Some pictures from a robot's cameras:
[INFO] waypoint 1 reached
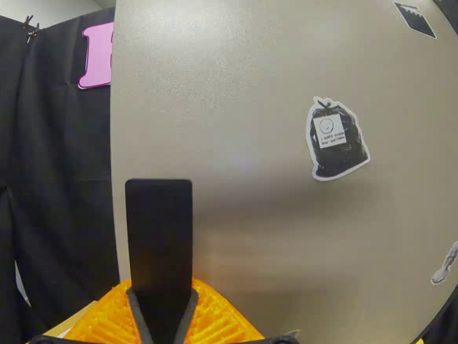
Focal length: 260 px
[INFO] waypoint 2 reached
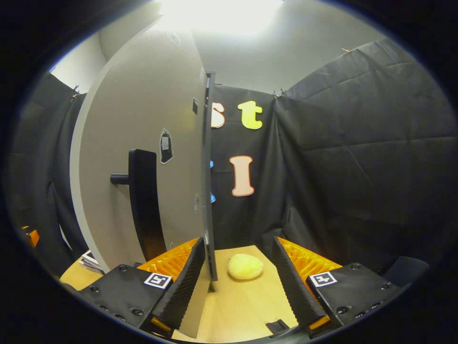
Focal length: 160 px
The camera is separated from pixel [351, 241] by 49.4 cm.
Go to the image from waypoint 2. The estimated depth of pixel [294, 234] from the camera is 90.4 cm.
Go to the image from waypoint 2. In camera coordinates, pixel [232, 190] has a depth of 97.1 cm.
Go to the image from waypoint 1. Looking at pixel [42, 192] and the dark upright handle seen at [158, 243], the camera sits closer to the dark upright handle seen at [158, 243].
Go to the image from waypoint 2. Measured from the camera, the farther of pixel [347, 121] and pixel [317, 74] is pixel [317, 74].
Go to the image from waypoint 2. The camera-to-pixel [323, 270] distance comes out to 6.9 cm.
